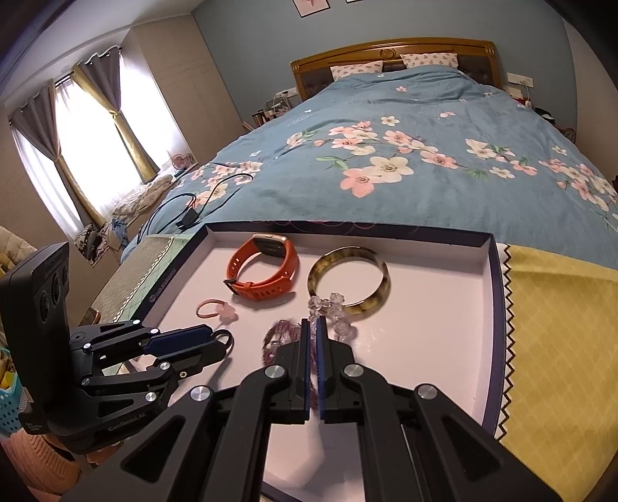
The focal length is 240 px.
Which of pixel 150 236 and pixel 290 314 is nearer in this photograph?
pixel 290 314

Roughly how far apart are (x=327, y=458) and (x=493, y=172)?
53.7 centimetres

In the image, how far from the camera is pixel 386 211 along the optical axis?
0.34 metres

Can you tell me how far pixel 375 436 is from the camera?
0.05 m

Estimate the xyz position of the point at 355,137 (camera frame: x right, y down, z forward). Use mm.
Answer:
(115, -331, 531)

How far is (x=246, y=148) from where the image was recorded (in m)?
1.00

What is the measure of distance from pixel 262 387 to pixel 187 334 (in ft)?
0.41

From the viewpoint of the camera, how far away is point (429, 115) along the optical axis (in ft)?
2.18

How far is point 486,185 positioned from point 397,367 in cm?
38.2

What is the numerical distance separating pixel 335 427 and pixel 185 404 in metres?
0.09

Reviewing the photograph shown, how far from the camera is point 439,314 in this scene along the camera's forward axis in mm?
139

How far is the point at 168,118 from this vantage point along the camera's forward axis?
1.70m

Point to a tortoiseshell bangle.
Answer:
[347, 282]

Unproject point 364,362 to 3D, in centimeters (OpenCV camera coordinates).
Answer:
(3.4, 5.9, 13.6)

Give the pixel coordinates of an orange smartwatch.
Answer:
[267, 270]

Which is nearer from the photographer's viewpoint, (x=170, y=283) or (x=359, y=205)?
(x=170, y=283)

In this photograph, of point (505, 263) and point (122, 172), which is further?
point (122, 172)

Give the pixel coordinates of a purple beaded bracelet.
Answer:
(278, 336)

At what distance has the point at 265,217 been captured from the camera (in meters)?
0.43

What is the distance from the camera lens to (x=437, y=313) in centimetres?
14.0

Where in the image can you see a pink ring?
[216,309]
